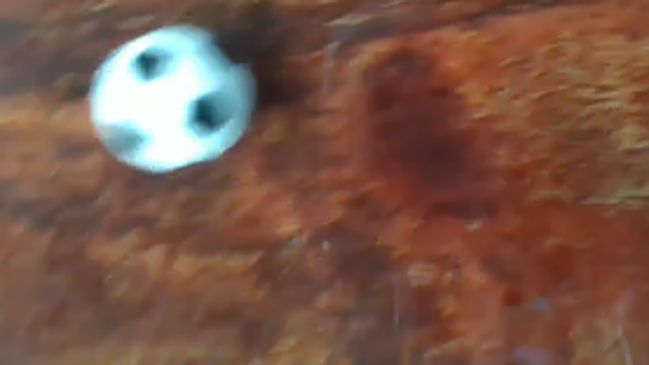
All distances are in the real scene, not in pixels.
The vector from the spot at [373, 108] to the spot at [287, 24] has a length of 33 mm.
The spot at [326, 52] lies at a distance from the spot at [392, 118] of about 25 mm.
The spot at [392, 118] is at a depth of 289 mm.
